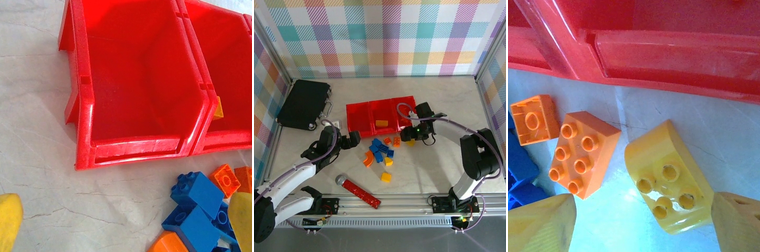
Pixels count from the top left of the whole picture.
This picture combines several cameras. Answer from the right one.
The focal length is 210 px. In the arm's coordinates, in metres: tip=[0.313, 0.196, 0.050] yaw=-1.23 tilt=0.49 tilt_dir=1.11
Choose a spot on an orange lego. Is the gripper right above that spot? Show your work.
Orange lego: at (582, 152)
Spot straight below the gripper: (654, 189)
Error right in the picture ≈ -0.047 m
Error up in the picture ≈ 0.015 m
Picture right, in the arm's axes = (cos(yaw), sin(yaw)) = (cos(-1.23), sin(-1.23)) = (0.334, -0.942)
Picture up, in the arm's axes = (-sin(yaw), cos(yaw)) = (0.942, 0.334)
Move = error right × picture right + error up × picture up = -0.047 × (0.334, -0.942) + 0.015 × (0.942, 0.334) = (-0.002, 0.049) m
Target = tip + move = (0.313, 0.196) + (-0.002, 0.049) = (0.311, 0.245) m
Length of the move = √((-0.002)² + 0.049²) = 0.049 m
Lined up (within 0.02 m)? 0.049 ≥ 0.02, so no
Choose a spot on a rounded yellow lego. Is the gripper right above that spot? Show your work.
Rounded yellow lego: at (666, 178)
Spot straight below the gripper: (654, 189)
Error right in the picture ≈ 0.007 m
Error up in the picture ≈ 0.007 m
Picture right, in the arm's axes = (cos(yaw), sin(yaw)) = (cos(-1.23), sin(-1.23)) = (0.334, -0.942)
Picture up, in the arm's axes = (-sin(yaw), cos(yaw)) = (0.942, 0.334)
Move = error right × picture right + error up × picture up = 0.007 × (0.334, -0.942) + 0.007 × (0.942, 0.334) = (0.009, -0.004) m
Target = tip + move = (0.313, 0.196) + (0.009, -0.004) = (0.322, 0.192) m
Length of the move = √(0.009² + (-0.004)²) = 0.010 m
Lined up (within 0.02 m)? 0.010 < 0.02, so yes
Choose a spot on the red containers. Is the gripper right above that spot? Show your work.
Red containers: at (695, 57)
Spot straight below the gripper: (654, 189)
Error right in the picture ≈ 0.023 m
Error up in the picture ≈ 0.061 m
Picture right, in the arm's axes = (cos(yaw), sin(yaw)) = (cos(-1.23), sin(-1.23)) = (0.334, -0.942)
Picture up, in the arm's axes = (-sin(yaw), cos(yaw)) = (0.942, 0.334)
Move = error right × picture right + error up × picture up = 0.023 × (0.334, -0.942) + 0.061 × (0.942, 0.334) = (0.065, -0.001) m
Target = tip + move = (0.313, 0.196) + (0.065, -0.001) = (0.378, 0.195) m
Length of the move = √(0.065² + (-0.001)²) = 0.065 m
Lined up (within 0.02 m)? 0.065 ≥ 0.02, so no
